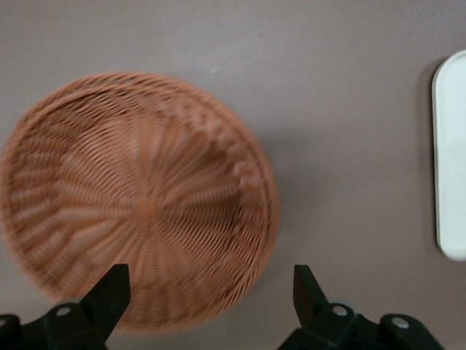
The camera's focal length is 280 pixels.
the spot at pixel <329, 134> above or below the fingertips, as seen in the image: above
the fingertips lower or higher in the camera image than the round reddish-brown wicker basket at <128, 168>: lower
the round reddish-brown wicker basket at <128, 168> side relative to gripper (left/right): left
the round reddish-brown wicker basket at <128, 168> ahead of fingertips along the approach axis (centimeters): 16.9
